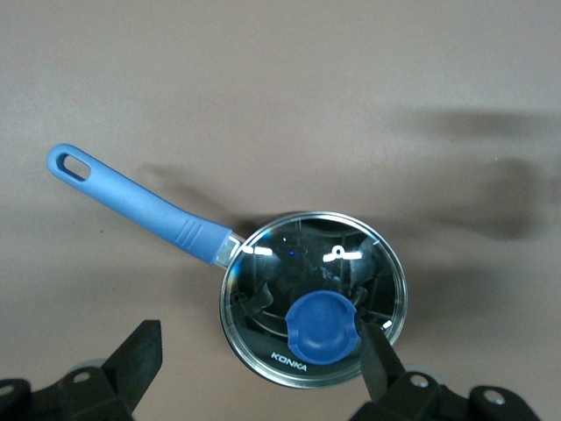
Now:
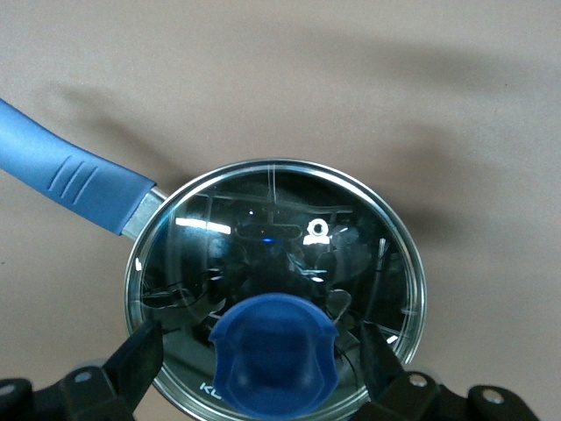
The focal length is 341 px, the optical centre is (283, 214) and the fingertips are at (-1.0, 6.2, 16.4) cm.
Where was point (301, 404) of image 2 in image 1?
[338, 354]
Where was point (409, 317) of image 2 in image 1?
[397, 306]
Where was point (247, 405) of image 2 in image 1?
[307, 356]
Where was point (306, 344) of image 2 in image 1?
[339, 319]
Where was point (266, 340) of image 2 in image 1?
[316, 318]
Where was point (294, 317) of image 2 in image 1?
[332, 304]
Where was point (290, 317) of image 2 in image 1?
[330, 304]
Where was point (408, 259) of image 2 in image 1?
[392, 268]
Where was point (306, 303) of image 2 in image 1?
[339, 295]
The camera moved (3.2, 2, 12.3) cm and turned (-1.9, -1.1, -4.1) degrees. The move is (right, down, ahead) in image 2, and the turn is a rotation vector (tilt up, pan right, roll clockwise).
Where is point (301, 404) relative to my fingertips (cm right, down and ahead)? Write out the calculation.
Match in image 1: (338, 354)
Lens distortion: small
Without the rotation = (338, 354) rotated by (1.9, 1.1, 4.1) degrees = (334, 345)
Parallax in y = 345 - 404 = -59 px
Pixels from centre = 345 - 214 = 131 px
Depth = (focal length * move down - pixels from centre * move ahead) / parallax = (341 * 2 - 131 * 12.3) / (-59) = (682 - 1611.3) / (-59) = -929.3 / (-59) = 15.8 cm
Right of the camera ≈ 0.9 cm
Down from the camera ≈ 9.0 cm
From the fingertips = (right, down, depth) - fingertips = (0.9, 9.0, 15.8) - (-1.0, 6.2, 16.4) = (1.9, 2.8, -0.6) cm
Would closing now pinch that exact spot? no
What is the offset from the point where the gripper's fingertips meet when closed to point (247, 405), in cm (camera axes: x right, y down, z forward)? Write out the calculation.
Match in image 1: (307, 356)
Lens distortion: small
Without the rotation = (307, 356) rotated by (1.9, 1.1, 4.1) degrees = (304, 345)
Parallax in y = 345 - 405 = -60 px
Pixels from centre = 345 - 214 = 131 px
Depth = (focal length * move down - pixels from centre * move ahead) / parallax = (341 * 2 - 131 * 12.3) / (-60) = (682 - 1611.3) / (-60) = -929.3 / (-60) = 15.5 cm
Right of the camera = (x - centre x) * depth / focal length = (247 - 283) * 15.5 / 341 = -1.6 cm
Down from the camera = (y - centre y) * depth / focal length = (405 - 214) * 15.5 / 341 = 8.7 cm
From the fingertips = (right, down, depth) - fingertips = (-1.6, 8.7, 15.5) - (-1.0, 6.2, 16.4) = (-0.6, 2.5, -0.9) cm
Would closing now pinch that exact spot? no
